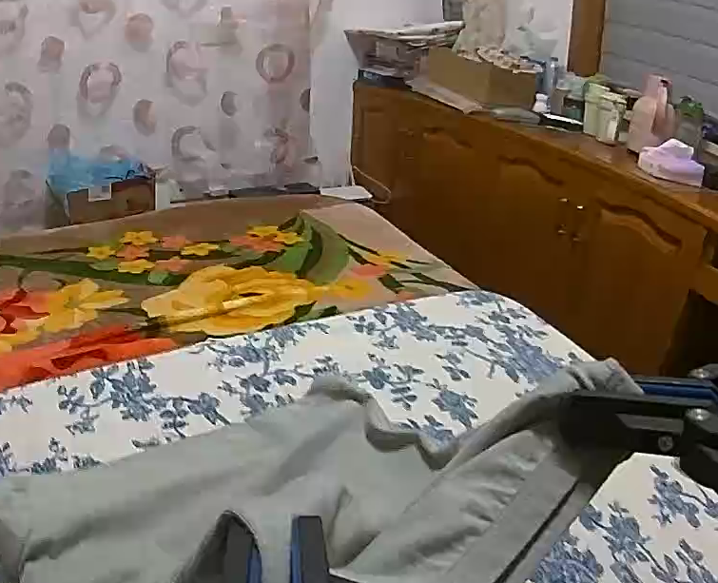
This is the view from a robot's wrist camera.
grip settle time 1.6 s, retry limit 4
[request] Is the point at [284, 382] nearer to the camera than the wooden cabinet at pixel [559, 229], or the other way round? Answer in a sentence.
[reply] The nearer to the camera, of the wooden cabinet at pixel [559, 229] and the point at [284, 382], is the point at [284, 382].
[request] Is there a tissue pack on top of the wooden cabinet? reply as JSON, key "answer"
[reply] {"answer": "yes"}
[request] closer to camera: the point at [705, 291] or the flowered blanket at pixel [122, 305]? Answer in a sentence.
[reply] Between the point at [705, 291] and the flowered blanket at pixel [122, 305], the one more in the foreground is the flowered blanket at pixel [122, 305].
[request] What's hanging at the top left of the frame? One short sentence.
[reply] It's a pale curtain with a pattern of pinkish rings and dots.
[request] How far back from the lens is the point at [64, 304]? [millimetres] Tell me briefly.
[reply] The camera depth at the point at [64, 304] is 971mm.
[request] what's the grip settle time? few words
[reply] 1.6 s
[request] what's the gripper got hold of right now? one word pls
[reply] Clothing
